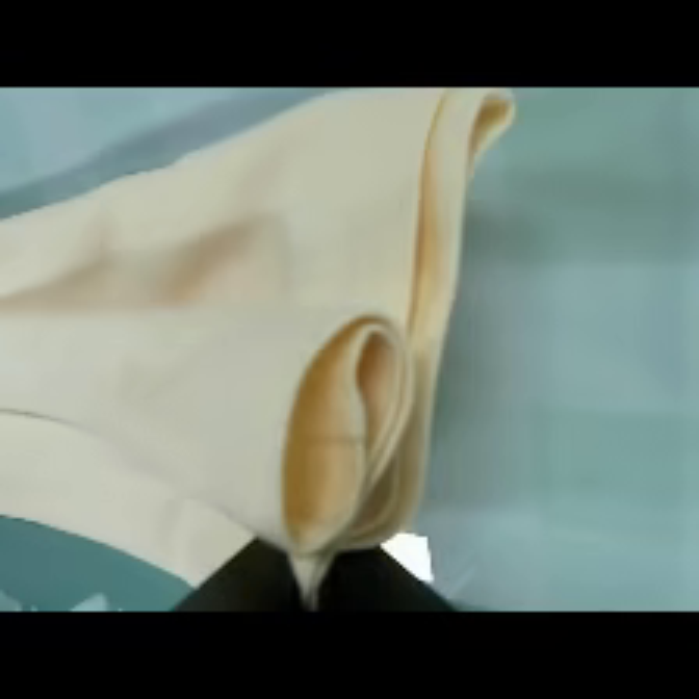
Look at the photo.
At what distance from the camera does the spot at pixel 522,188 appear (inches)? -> 7.1 inches.
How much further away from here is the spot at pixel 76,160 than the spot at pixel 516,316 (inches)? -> 3.1 inches.
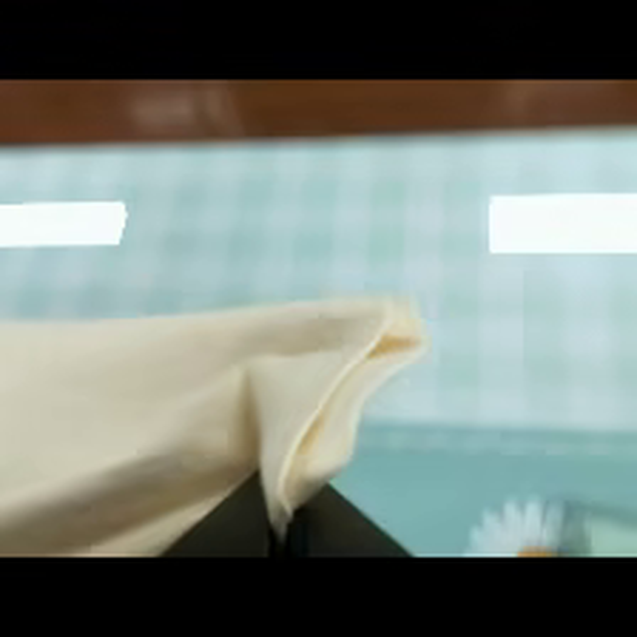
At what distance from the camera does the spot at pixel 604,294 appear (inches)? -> 24.8 inches.
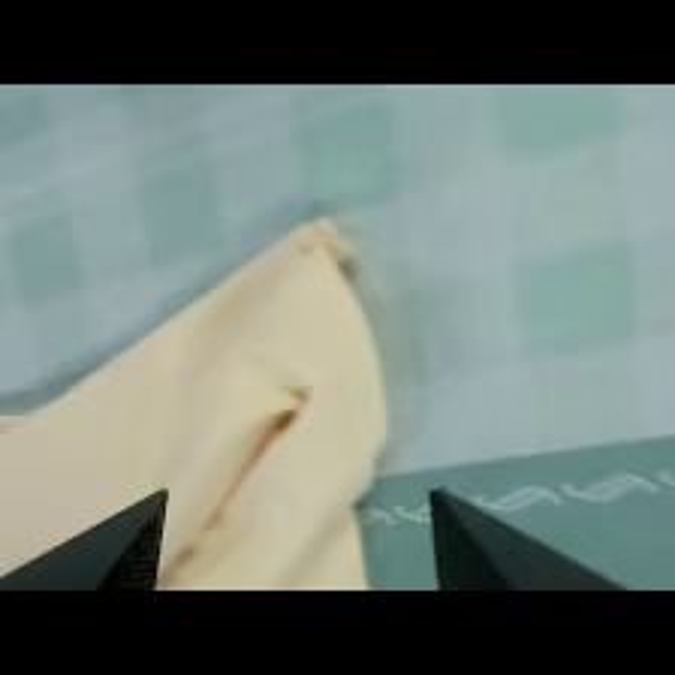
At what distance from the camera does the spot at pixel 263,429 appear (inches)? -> 12.6 inches.
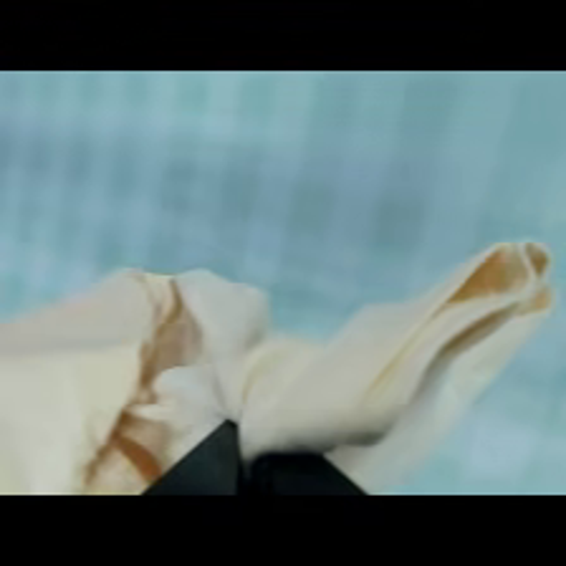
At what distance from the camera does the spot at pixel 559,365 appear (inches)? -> 15.2 inches.
